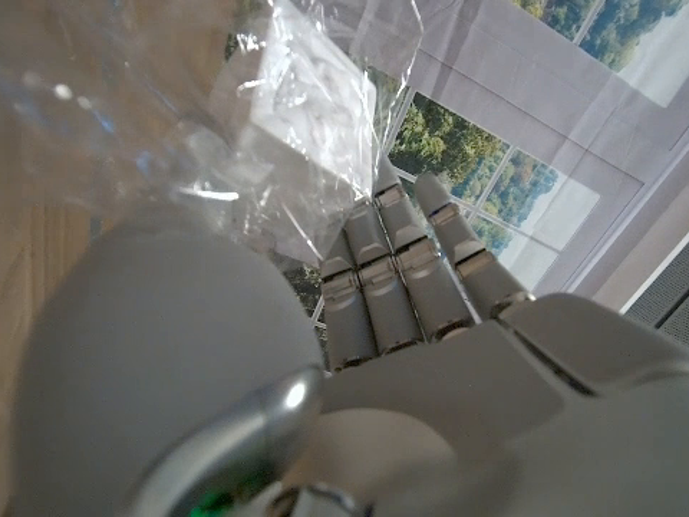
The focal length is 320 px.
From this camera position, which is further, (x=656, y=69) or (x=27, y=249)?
(x=656, y=69)

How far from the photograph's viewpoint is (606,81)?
19.74 inches

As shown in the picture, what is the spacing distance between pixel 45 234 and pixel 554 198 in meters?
0.707

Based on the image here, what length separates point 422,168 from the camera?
56.2 cm

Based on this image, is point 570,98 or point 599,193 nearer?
point 570,98

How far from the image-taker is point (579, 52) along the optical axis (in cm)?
48.6

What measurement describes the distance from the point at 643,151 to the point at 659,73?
111mm

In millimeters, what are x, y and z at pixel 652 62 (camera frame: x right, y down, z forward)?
(490, -286, 490)

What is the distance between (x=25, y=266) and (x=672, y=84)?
2.812 ft

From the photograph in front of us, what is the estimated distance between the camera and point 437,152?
552 mm

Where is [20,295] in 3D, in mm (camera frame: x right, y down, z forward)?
(-249, 26, 258)

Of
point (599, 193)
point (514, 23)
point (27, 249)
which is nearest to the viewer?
point (27, 249)

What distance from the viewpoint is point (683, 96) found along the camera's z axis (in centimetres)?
50.7

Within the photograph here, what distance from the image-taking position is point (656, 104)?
0.512 m

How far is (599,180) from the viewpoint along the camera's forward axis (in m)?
0.561

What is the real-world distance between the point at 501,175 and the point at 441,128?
0.139 m

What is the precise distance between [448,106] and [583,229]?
0.349 metres

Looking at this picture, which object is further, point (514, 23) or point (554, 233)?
point (554, 233)

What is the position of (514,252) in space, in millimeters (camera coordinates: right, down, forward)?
(342, -11, 622)

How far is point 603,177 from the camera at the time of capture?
559 millimetres

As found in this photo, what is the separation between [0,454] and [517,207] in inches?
29.08

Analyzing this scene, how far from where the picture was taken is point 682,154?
1.763 feet

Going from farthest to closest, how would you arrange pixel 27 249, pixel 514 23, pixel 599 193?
pixel 599 193 → pixel 514 23 → pixel 27 249
